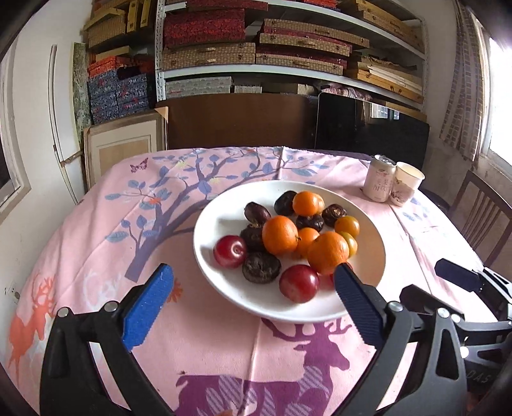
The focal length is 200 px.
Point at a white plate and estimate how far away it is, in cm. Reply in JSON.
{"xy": [221, 218], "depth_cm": 28.1}
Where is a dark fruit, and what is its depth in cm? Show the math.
Pixel: (262, 268)
Edge pixels: (242, 268), (280, 268)
Apparent span = 280 - 242 = 38 px
Physical span: about 4.1 cm
Depth = focal length * physical span / apparent span = 200 * 4.1 / 38 = 21.6 cm
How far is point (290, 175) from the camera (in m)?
0.429
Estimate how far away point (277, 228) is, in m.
0.207
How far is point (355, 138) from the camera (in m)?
1.005
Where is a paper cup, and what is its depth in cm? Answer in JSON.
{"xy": [408, 176], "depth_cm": 30.6}
